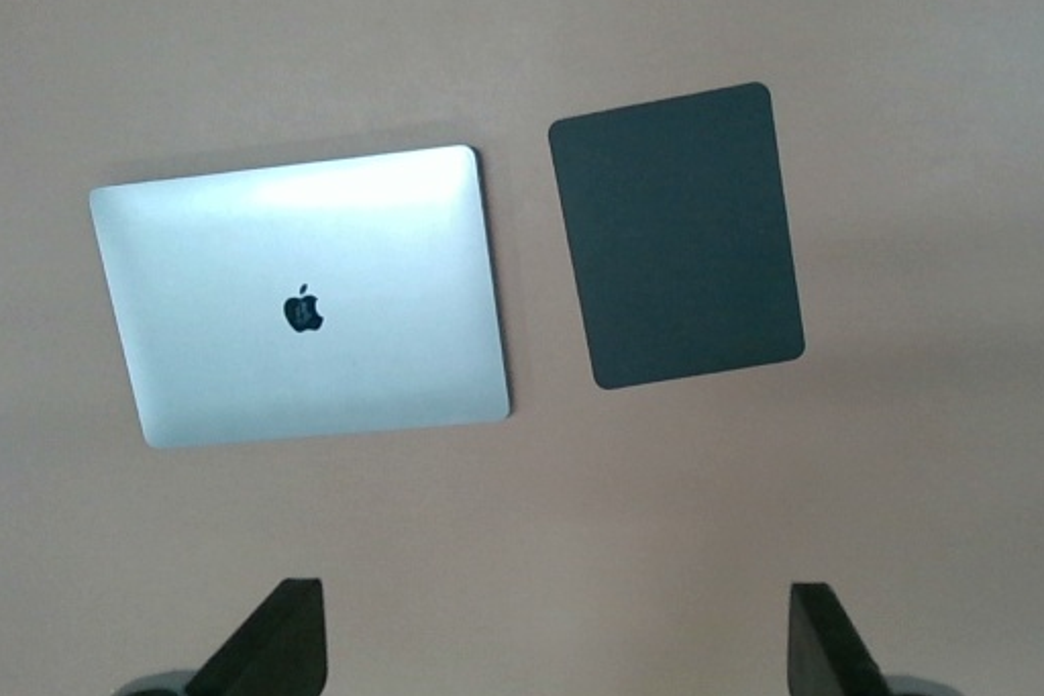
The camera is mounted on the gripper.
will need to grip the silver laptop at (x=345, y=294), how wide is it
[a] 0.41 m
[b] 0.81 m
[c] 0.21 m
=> c
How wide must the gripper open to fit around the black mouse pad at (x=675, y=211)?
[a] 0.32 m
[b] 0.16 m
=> b
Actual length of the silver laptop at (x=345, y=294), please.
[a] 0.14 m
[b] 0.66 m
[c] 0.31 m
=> c
